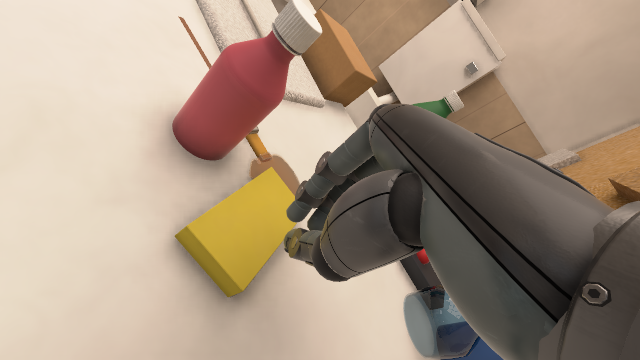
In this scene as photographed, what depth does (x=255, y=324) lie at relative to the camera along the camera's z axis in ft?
0.745

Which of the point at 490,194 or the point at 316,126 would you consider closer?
the point at 490,194

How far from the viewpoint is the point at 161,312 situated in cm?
18.1

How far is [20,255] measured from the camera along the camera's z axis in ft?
0.478

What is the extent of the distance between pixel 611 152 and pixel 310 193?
4.410 ft

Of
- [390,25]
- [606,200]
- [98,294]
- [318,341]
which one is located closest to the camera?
[98,294]

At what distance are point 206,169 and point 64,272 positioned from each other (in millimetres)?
135

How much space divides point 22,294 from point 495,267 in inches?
8.75

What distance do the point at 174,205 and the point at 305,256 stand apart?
140 mm

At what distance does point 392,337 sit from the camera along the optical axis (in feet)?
1.195

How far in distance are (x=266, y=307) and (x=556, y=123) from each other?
6.635 ft

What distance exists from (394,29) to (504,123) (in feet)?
3.225

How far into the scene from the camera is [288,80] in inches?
18.46

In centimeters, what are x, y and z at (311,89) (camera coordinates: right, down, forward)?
(-1.8, -18.7, 52.8)

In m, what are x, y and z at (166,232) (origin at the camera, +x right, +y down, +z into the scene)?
(-0.125, 0.043, 0.209)

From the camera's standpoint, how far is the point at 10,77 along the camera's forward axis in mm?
181

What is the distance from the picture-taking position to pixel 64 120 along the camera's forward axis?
0.193 metres

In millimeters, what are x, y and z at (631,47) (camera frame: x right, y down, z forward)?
(1628, -693, 1335)

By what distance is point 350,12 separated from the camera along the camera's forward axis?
76.02 inches

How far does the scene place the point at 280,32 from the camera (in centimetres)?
19.3

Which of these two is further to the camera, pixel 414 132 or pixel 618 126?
pixel 618 126

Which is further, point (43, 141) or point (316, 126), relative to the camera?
point (316, 126)

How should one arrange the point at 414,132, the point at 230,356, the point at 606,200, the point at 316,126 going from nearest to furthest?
the point at 414,132 → the point at 230,356 → the point at 316,126 → the point at 606,200
